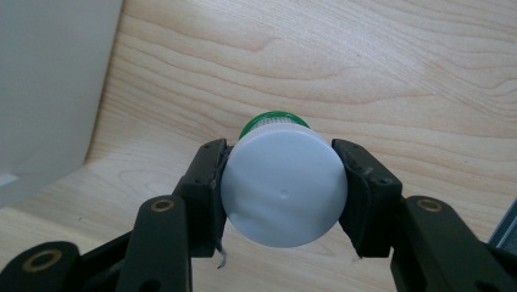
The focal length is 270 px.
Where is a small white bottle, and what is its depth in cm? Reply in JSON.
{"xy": [283, 185], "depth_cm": 8.6}
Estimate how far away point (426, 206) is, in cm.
7.1
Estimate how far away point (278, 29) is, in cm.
17.0
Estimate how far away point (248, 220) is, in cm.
8.9
